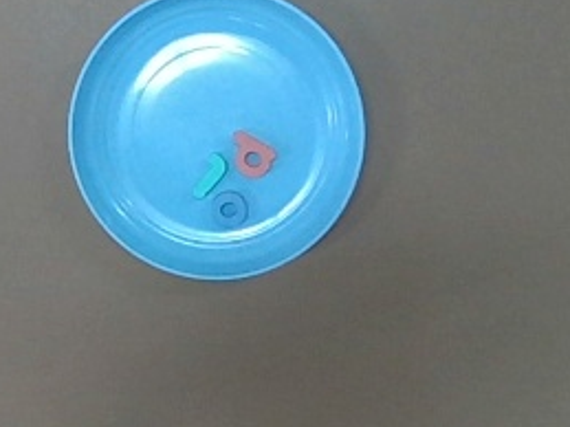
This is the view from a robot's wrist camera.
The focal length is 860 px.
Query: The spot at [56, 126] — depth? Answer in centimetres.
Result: 58.3 centimeters.
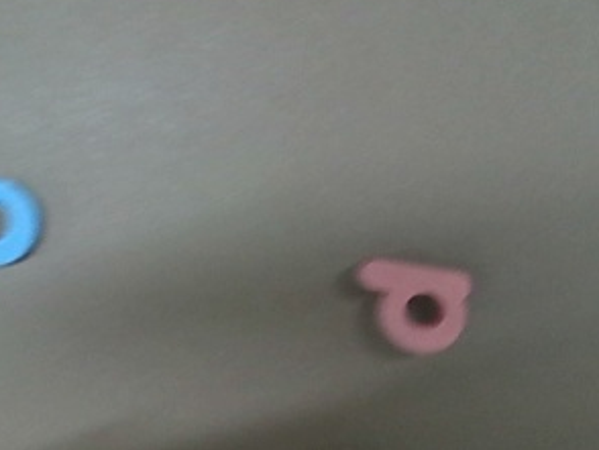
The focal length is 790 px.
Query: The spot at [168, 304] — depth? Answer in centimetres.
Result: 23.1 centimeters.
